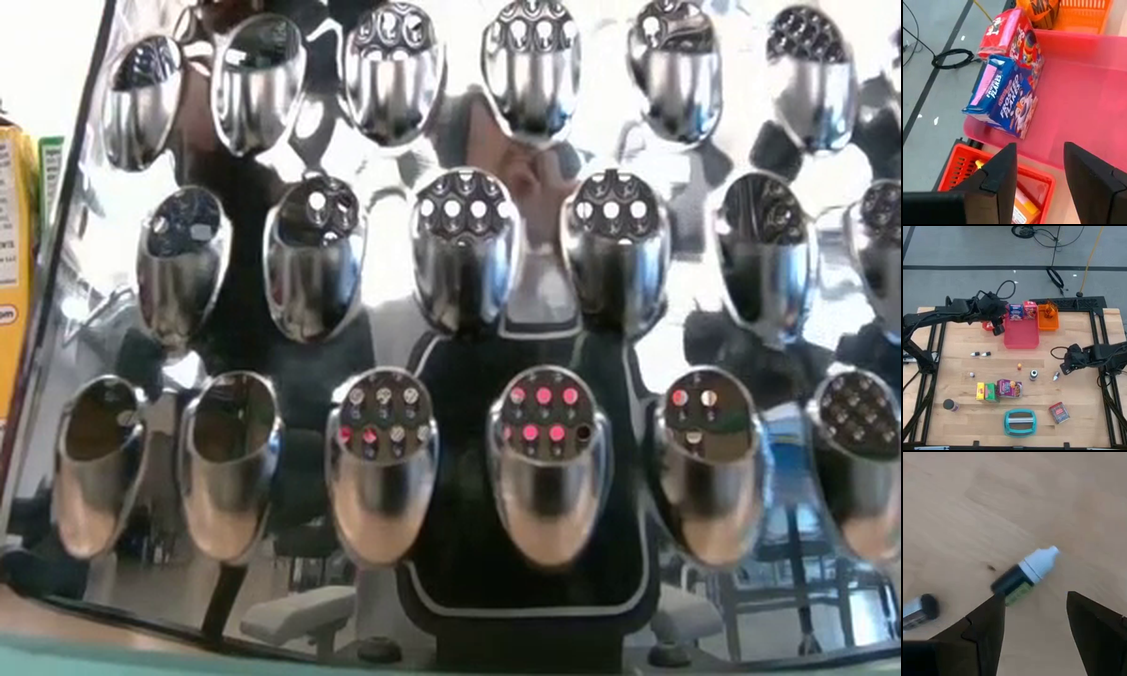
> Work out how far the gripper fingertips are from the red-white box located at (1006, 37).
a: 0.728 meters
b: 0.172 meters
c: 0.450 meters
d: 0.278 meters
b
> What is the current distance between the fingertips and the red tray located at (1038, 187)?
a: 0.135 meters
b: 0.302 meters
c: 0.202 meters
c
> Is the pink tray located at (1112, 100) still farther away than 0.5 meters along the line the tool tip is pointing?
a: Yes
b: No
b
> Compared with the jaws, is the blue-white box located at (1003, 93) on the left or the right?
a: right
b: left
b
